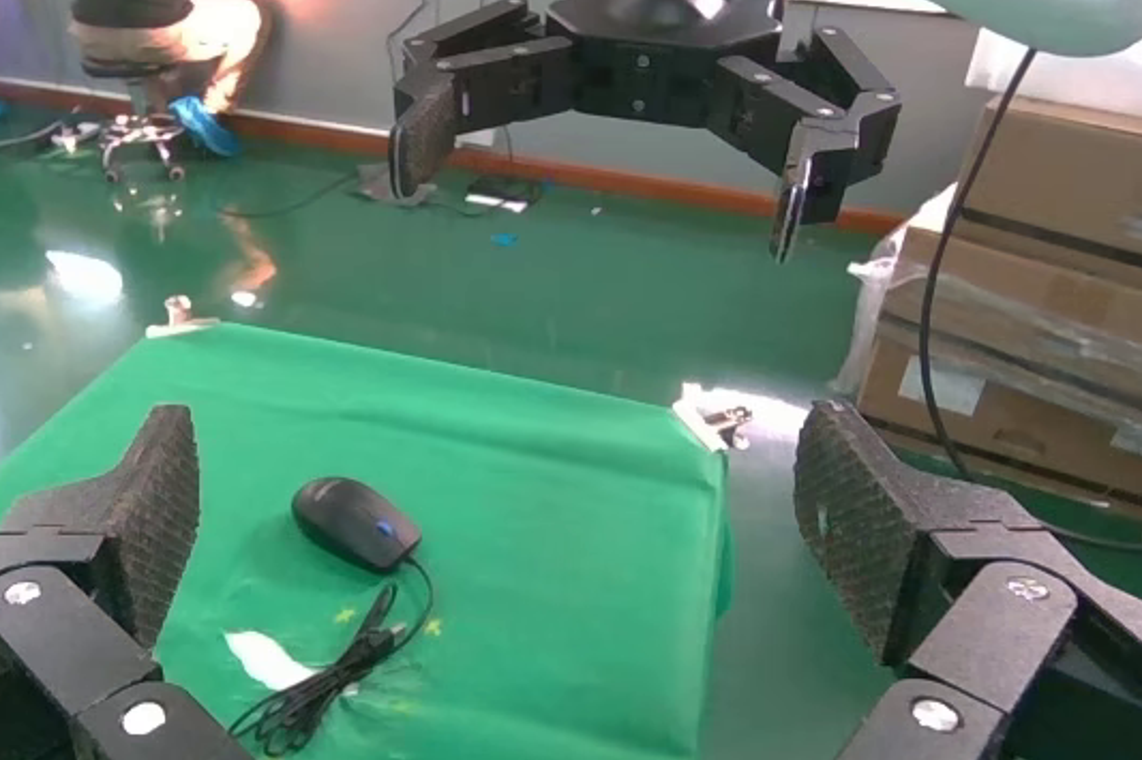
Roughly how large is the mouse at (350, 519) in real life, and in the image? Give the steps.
Real span ≈ 9.7 cm
Opposite edges: (302, 487), (406, 556)
Span in the image = sqrt((406 - 302)^2 + (556 - 487)^2) = 125 px
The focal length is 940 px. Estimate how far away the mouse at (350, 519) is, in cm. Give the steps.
Depth = focal length * real span / span in the image = 940 * 9.7 / 125 = 72.9 cm
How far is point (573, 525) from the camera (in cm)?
75.0
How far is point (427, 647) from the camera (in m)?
0.638
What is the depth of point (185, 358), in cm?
92.1
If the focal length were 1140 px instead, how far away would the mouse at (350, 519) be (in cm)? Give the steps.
Depth = focal length * real span / span in the image = 1140 * 9.7 / 125 = 88.5 cm
